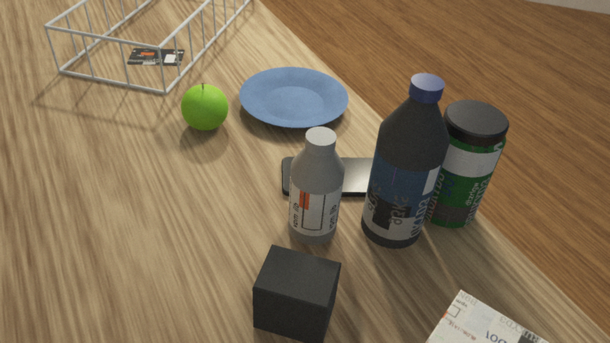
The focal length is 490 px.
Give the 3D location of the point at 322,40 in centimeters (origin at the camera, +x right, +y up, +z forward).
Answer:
(8.9, 67.0, 251.1)

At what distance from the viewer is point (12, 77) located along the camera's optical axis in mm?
748

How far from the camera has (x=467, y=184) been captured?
1.690ft

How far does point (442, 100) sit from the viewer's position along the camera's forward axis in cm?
215.9

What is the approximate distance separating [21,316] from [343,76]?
1.94 meters

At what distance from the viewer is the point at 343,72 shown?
90.05 inches

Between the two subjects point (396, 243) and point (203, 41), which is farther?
point (203, 41)

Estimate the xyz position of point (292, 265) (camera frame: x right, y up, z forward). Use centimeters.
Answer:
(-1.1, -8.4, 43.6)

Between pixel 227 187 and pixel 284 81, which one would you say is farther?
pixel 284 81

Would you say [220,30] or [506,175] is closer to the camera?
[220,30]

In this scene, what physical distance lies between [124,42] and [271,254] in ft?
1.39

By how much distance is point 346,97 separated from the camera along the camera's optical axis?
0.73 m

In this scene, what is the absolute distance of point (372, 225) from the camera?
53.6 centimetres

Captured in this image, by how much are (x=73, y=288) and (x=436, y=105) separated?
0.39 meters

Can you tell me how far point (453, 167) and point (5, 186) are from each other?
0.51 m

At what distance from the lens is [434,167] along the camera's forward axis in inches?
18.44

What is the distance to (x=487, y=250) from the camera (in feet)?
1.80
